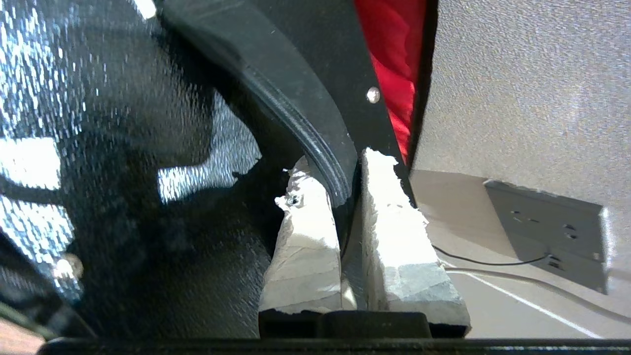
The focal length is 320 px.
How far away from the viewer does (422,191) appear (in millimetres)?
390

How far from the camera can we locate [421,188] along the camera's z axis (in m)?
0.382

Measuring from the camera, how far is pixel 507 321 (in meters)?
0.544
